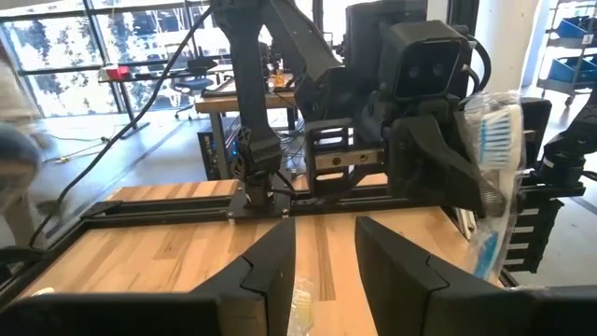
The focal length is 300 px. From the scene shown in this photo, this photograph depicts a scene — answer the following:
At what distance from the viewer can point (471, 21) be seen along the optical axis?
18.12 inches

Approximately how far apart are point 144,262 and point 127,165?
295.5cm

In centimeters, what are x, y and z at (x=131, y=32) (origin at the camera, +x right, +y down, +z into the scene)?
(-219.8, -180.8, 390.1)

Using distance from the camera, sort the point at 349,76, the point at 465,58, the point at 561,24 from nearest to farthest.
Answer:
the point at 465,58, the point at 349,76, the point at 561,24

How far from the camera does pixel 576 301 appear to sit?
35 mm

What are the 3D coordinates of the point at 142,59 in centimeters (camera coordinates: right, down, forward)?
(-211.9, -149.3, 401.2)

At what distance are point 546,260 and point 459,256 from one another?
154.7 centimetres

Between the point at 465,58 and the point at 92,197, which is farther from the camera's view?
the point at 92,197

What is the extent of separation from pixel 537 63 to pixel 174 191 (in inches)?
176.65

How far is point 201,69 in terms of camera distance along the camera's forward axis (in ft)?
11.25

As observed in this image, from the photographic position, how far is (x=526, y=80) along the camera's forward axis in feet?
12.09

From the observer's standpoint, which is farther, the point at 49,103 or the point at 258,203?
the point at 49,103

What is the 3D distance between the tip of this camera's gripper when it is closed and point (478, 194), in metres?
0.11

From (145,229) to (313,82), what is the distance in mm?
472

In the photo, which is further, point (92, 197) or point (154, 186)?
point (92, 197)

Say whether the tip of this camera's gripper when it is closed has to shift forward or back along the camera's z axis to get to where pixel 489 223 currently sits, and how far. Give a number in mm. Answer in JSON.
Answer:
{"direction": "forward", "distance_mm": 51}

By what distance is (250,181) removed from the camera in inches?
22.81

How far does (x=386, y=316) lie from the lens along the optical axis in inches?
3.11

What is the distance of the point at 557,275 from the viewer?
4.824 feet

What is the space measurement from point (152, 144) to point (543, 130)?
12.877 ft

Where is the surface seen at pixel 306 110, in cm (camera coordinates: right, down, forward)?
(0.7, -7.2, 36.0)

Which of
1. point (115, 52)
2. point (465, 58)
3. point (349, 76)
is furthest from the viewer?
point (115, 52)

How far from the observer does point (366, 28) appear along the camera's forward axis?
0.27 meters

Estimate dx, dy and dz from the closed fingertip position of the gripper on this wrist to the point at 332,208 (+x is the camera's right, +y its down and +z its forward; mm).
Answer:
(54, 56, 493)

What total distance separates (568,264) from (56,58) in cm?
573.0

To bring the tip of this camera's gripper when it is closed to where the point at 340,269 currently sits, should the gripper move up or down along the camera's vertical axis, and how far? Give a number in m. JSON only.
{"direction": "down", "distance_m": 0.132}

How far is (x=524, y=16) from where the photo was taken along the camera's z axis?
10.757 ft
